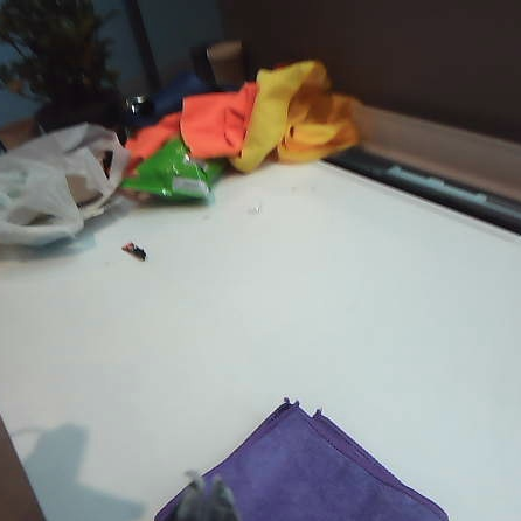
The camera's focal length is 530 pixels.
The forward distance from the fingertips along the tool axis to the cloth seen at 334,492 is 19.0 cm.
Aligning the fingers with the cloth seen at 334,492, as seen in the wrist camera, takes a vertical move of 25.6 cm down.
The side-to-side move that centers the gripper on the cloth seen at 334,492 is 6.0 cm to the right.
